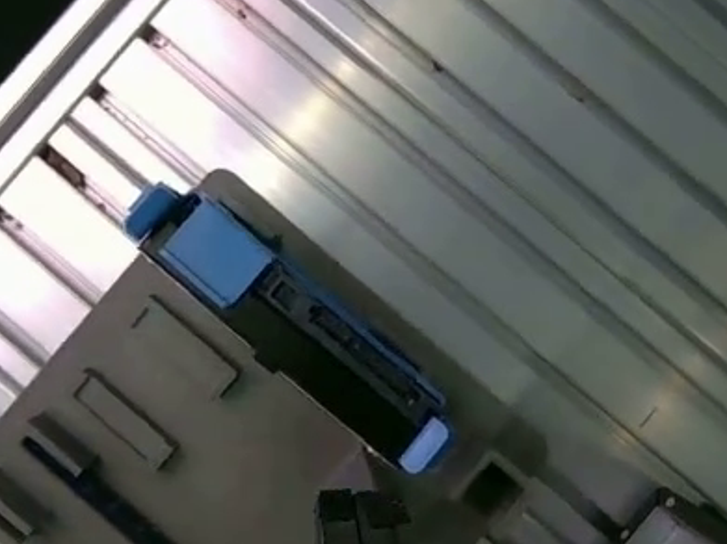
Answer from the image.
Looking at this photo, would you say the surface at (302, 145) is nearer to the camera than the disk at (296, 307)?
no

